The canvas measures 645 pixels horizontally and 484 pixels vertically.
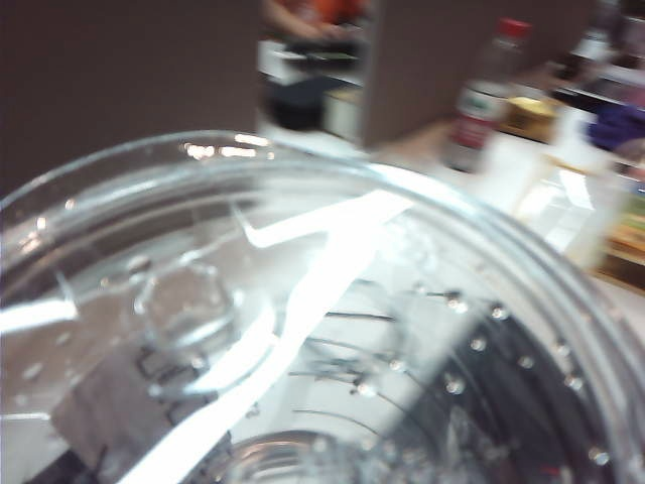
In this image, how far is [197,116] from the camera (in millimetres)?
490

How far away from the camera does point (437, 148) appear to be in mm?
869

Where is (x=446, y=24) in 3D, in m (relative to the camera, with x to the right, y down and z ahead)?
(0.196, -0.369, 0.777)

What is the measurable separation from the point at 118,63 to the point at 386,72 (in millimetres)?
426

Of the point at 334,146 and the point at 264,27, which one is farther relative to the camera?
the point at 334,146

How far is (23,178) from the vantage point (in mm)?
387

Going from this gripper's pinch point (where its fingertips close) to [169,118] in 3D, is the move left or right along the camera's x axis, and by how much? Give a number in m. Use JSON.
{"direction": "left", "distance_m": 0.154}

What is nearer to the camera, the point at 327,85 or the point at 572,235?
the point at 572,235

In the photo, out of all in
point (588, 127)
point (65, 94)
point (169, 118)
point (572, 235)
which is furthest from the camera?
point (588, 127)

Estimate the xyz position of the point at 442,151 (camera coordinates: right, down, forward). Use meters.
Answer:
(0.202, -0.165, 0.826)

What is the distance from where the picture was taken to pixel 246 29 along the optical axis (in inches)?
19.07

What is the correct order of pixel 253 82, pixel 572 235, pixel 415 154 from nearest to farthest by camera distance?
pixel 253 82
pixel 572 235
pixel 415 154

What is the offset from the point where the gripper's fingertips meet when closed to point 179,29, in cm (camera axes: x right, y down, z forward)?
(-13.1, -23.6, 33.3)

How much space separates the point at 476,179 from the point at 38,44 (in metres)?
0.635

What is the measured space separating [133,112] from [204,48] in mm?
95

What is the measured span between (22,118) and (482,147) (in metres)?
0.643

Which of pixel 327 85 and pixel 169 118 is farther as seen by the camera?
pixel 327 85

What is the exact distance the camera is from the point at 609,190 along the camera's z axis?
0.770 metres

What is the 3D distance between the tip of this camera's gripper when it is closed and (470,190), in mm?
705

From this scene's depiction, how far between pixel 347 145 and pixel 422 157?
14.1 cm

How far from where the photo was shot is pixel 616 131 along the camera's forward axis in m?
0.901

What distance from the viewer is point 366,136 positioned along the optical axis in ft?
2.510

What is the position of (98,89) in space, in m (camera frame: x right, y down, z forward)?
(-0.201, -0.133, 0.397)

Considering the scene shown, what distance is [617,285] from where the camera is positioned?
571mm

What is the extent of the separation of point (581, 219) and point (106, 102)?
25.39 inches

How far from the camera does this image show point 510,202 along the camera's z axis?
0.720 meters
